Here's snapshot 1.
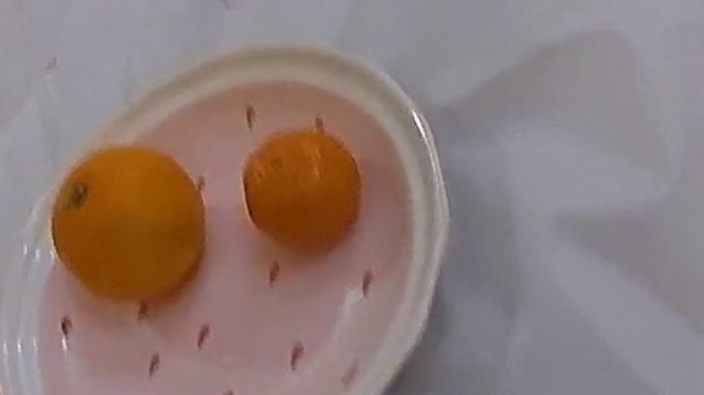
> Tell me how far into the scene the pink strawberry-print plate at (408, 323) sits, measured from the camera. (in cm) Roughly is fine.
22 centimetres.
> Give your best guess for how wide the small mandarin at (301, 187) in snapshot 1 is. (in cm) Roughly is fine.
4 centimetres.
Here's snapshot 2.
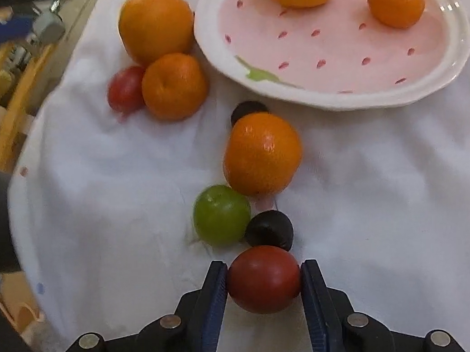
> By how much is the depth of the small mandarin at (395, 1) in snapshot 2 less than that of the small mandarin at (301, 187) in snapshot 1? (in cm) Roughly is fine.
12 centimetres.
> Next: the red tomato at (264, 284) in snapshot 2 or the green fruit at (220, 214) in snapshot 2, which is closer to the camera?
The red tomato.
